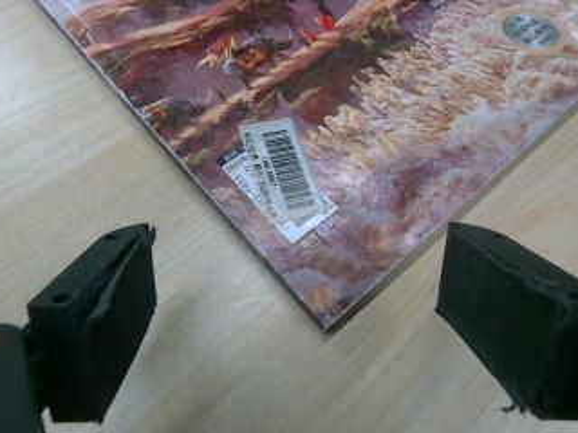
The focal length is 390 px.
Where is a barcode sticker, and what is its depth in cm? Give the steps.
Pixel: (289, 197)
Edges: (252, 177), (306, 162)
Size in the image = sqrt((306 - 252)**2 + (177 - 162)**2) = 56 px
Actual size ~ 1.9 cm
Distance = focal length * actual size / size in the image = 390 * 1.9 / 56 = 13.2 cm
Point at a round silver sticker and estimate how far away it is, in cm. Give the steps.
Pixel: (531, 31)
Edges: (504, 30), (557, 30)
Size in the image = 557 - 504 = 53 px
Actual size ~ 2.4 cm
Distance = focal length * actual size / size in the image = 390 * 2.4 / 53 = 17.7 cm
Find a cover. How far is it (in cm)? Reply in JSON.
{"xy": [342, 112], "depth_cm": 14.4}
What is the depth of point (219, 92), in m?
0.15
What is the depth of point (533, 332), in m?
0.07
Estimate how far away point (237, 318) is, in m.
0.11
